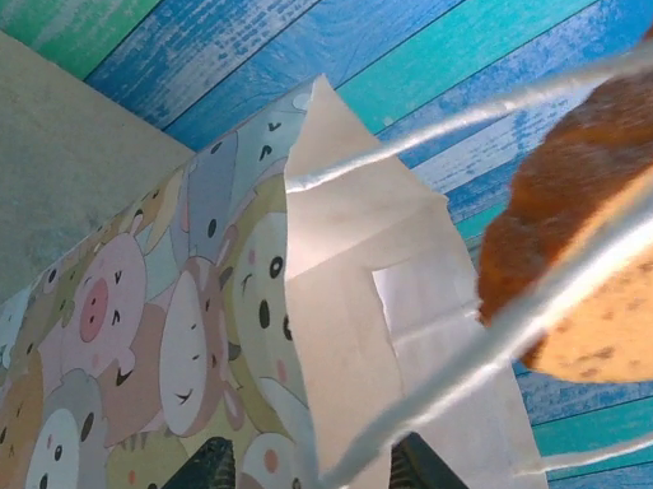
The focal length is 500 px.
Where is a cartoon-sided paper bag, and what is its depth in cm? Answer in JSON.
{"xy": [241, 308], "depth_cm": 13.3}
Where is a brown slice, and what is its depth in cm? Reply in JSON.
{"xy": [645, 327], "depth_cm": 12.6}
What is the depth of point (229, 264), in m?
0.14
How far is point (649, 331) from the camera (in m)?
0.13
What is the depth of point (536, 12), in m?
0.50
